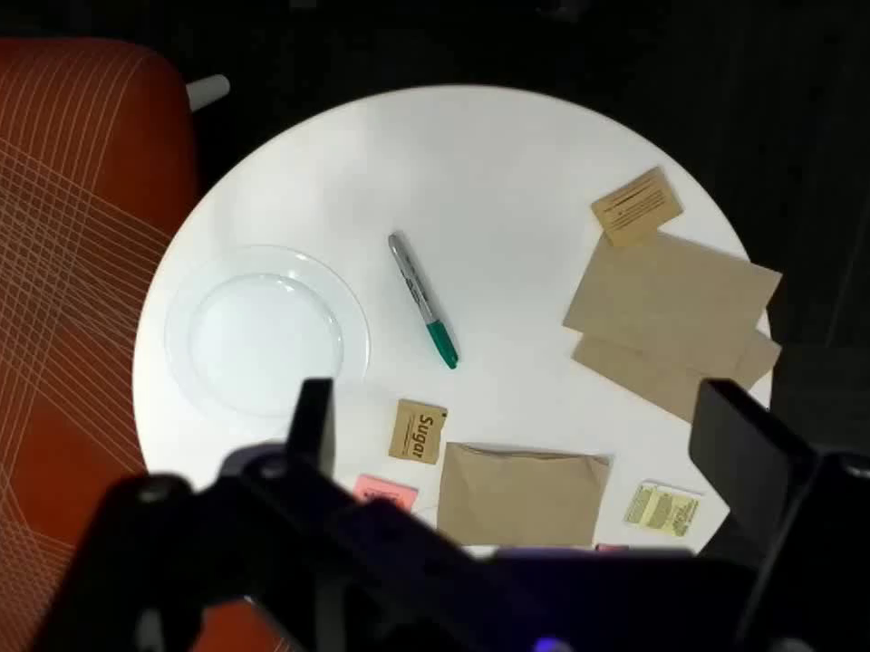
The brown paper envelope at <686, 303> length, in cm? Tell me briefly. Estimated 16.4 cm.
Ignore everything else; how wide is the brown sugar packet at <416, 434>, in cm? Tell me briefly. About 4.6 cm across.
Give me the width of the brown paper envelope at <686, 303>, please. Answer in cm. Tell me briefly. About 10.5 cm across.
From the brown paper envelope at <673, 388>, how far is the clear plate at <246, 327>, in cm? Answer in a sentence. I'd say 40.2 cm.
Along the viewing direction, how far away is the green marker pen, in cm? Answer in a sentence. I'd estimate 59.6 cm.
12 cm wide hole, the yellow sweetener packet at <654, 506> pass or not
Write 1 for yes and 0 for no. 1
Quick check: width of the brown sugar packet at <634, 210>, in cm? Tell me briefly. The brown sugar packet at <634, 210>: about 6.4 cm.
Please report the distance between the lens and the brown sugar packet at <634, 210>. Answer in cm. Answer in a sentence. The brown sugar packet at <634, 210> sits about 56.4 cm away.
